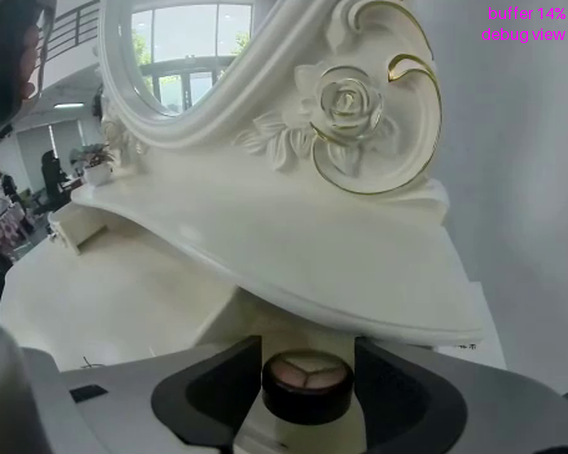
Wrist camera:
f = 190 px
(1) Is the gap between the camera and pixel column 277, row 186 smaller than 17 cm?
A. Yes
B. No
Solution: B.
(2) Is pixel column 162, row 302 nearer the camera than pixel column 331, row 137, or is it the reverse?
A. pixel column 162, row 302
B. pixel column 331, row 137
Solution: B.
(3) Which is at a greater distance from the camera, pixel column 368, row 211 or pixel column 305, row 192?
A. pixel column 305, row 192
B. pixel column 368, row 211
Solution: A.
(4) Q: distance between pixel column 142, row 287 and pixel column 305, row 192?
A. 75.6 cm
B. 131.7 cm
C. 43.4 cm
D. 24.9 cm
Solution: D.
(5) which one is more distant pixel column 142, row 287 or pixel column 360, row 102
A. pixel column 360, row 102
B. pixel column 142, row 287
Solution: B.
